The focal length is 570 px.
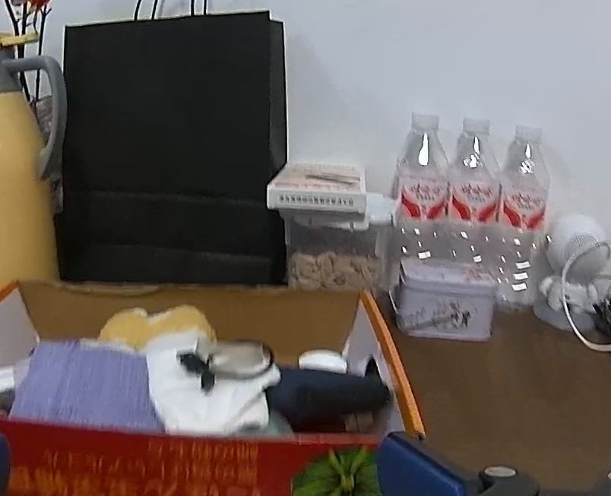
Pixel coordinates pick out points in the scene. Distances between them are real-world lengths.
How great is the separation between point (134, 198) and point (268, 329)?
0.234 m

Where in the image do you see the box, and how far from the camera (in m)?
(165, 484), 0.279 m

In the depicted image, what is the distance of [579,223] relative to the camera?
24.16 inches

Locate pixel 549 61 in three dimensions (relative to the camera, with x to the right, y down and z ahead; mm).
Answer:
(305, -228, 620)

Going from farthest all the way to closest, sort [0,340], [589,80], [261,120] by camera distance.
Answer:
[589,80], [261,120], [0,340]

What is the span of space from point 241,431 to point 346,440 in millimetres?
60

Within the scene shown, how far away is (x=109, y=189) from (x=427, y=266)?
1.193 feet

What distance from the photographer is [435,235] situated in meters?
0.642

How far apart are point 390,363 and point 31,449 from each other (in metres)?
0.231

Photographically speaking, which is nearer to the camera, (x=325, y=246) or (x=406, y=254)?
(x=325, y=246)

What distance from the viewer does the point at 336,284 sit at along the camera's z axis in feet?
1.914

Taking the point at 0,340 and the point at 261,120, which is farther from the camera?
the point at 261,120

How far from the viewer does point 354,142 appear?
26.63 inches

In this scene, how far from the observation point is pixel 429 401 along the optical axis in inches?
17.82

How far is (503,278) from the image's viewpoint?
0.651 meters

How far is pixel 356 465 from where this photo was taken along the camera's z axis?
0.279m

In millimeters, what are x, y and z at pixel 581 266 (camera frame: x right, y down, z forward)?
(328, 14, 609)

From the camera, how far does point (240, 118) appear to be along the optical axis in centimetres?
56.8
